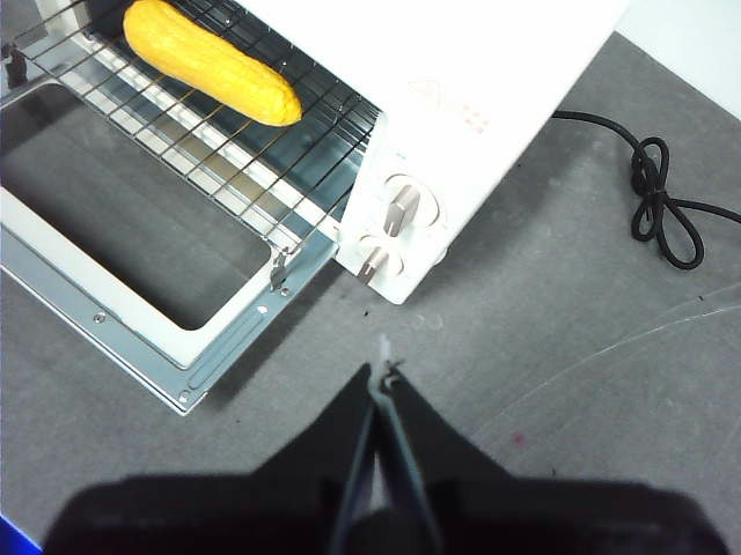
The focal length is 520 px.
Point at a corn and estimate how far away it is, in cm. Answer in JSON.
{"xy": [210, 64], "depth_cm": 35.2}
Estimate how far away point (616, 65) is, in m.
0.642
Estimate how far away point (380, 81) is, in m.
0.264
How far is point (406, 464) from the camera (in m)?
0.085
